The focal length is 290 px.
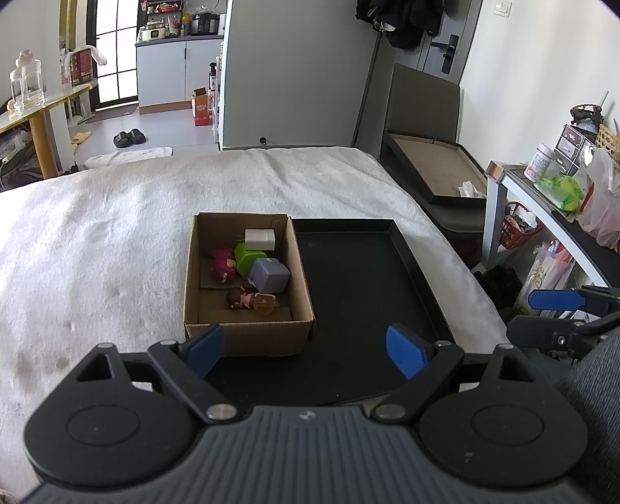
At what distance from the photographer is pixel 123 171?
69.1 cm

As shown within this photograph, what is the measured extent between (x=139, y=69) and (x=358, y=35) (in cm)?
202.1

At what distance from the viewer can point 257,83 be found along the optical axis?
1461 millimetres

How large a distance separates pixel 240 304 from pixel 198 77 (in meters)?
2.710

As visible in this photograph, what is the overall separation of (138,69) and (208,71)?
2.331 ft

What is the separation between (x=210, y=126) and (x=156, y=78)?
0.916m

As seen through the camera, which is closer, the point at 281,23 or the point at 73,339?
the point at 73,339

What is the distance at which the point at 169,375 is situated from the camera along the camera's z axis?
0.070 meters

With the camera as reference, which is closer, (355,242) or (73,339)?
(73,339)

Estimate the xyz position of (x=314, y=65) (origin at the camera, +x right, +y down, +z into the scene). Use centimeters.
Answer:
(6.0, -115.8, 146.6)

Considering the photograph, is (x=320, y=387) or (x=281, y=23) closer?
(x=320, y=387)

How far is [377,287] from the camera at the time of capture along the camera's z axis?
19.81 inches

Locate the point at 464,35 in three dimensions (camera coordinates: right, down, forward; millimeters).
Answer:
(697, -964, 821)

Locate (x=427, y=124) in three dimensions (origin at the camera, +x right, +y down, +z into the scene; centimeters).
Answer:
(49.1, -52.8, 98.9)

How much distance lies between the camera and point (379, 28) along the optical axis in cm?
113.5

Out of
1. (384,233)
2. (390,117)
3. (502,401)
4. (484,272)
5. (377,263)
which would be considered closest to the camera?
(502,401)

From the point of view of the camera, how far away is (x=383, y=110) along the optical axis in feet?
5.211

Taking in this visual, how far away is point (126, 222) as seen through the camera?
0.541 m

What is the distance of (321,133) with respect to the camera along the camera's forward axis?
1.844 m

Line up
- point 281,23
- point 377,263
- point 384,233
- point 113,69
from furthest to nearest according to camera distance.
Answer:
point 113,69 > point 281,23 > point 384,233 > point 377,263

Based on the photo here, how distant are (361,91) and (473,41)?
0.960 metres

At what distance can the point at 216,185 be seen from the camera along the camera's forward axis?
0.689 m

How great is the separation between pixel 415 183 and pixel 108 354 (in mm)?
895
